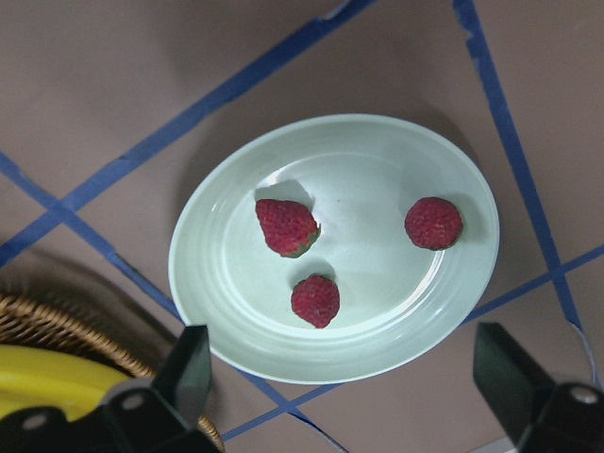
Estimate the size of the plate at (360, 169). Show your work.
True size: about 19.1 cm
Opposite edges: (172, 295), (493, 203)
Size in pixels = sqrt((493 - 172)^2 + (295 - 203)^2) = 334 px
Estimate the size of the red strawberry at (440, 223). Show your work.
True size: about 3.2 cm
Opposite edges: (405, 223), (461, 223)
Size in pixels = 461 - 405 = 56 px
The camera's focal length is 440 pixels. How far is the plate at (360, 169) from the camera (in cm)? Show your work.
Distance from the camera = focal length * true size / size in pixels = 440 * 19.1 / 334 = 25.2 cm
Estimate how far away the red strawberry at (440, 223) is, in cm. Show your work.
Distance from the camera = focal length * true size / size in pixels = 440 * 3.2 / 56 = 25.1 cm
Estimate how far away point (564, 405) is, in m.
0.10
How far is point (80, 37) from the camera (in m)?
0.20
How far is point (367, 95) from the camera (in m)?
0.23
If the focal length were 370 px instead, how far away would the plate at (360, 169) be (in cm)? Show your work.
Distance from the camera = focal length * true size / size in pixels = 370 * 19.1 / 334 = 21.2 cm
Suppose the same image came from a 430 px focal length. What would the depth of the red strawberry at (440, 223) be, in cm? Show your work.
Distance from the camera = focal length * true size / size in pixels = 430 * 3.2 / 56 = 24.6 cm
